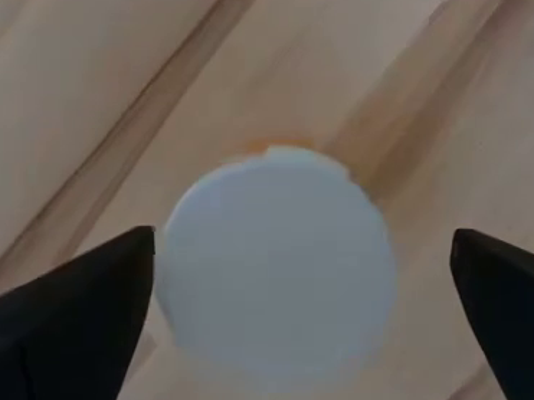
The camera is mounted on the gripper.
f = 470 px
Q: Where does the orange pill bottle sit laterally compared with the fingertips, in cm? Answer in JSON. Positive means left.
A: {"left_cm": 0.9}
